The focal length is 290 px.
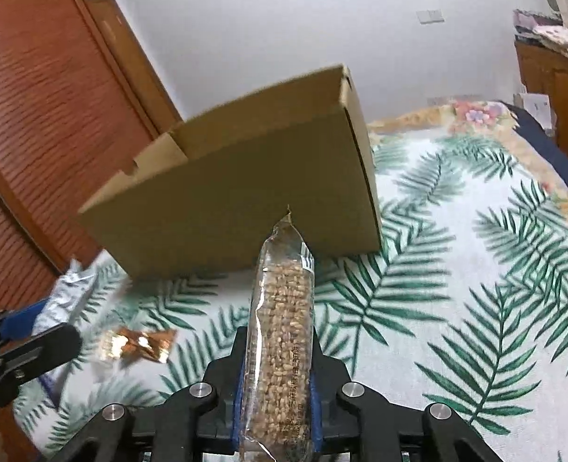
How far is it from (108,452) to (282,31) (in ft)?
6.741

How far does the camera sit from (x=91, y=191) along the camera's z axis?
83.5 cm

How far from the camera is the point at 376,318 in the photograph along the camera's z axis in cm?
18.3

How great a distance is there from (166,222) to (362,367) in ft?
0.666

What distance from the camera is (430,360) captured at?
144 millimetres

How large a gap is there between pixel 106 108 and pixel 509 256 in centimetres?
125.4

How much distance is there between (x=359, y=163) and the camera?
0.597ft

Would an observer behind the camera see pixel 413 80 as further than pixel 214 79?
No

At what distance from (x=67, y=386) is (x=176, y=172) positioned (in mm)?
280

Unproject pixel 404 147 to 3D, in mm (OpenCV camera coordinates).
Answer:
(163, -116, 357)

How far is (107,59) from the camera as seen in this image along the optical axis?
2.963ft

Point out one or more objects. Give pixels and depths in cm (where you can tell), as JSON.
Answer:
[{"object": "leaf-print bedspread", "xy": [493, 301], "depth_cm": 15.2}, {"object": "gold-wrapped sweet", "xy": [139, 343], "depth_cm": 23.0}, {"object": "clear-wrapped grain bar", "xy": [282, 348]}]

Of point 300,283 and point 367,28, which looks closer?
point 300,283

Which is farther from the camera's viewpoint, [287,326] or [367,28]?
[367,28]

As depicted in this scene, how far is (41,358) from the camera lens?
8.9cm

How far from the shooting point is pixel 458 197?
0.242 m

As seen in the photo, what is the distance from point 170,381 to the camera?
20.0cm

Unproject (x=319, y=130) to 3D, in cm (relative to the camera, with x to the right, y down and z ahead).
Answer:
(2.2, -6.3, 17.1)
